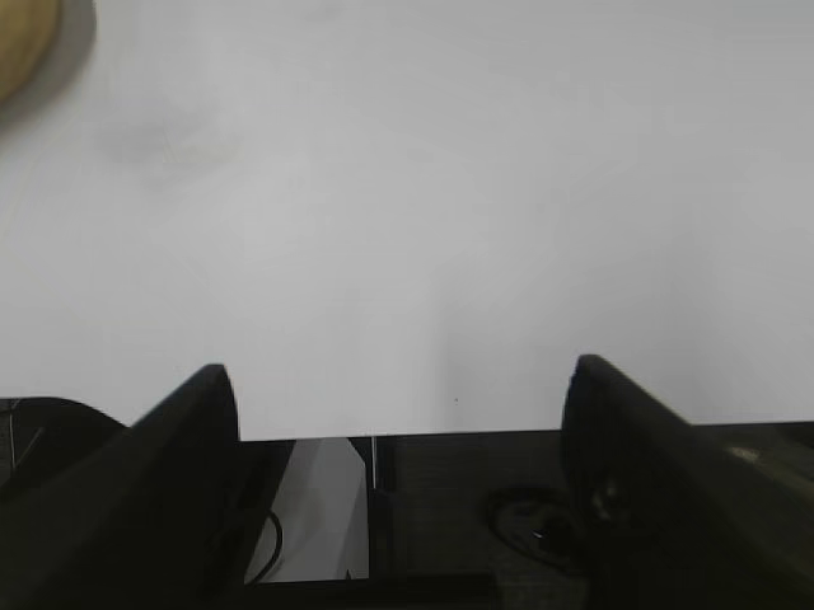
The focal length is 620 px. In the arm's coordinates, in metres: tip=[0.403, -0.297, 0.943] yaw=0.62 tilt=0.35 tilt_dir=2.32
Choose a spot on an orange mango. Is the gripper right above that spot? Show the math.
Orange mango: pixel (19, 50)
Going straight down, the gripper lands at: (413, 307)
Offset right in the image ~ -0.151 m
Offset up in the image ~ 0.104 m
Image right, in the arm's axes = (cos(yaw), sin(yaw)) = (cos(0.62), sin(0.62)) = (0.814, 0.581)
Image up, in the arm's axes = (-sin(yaw), cos(yaw)) = (-0.581, 0.814)
Move = offset right * image right + offset up * image up = -0.151 * (0.814, 0.581) + 0.104 * (-0.581, 0.814) = (-0.183, -0.003) m
New position = tip + move = (0.403, -0.297) + (-0.183, -0.003) = (0.220, -0.300) m
Length of the move = sqrt((-0.183)**2 + (-0.003)**2) = 0.183 m
Lined up (within 0.02 m)? 0.183 >= 0.02, so no
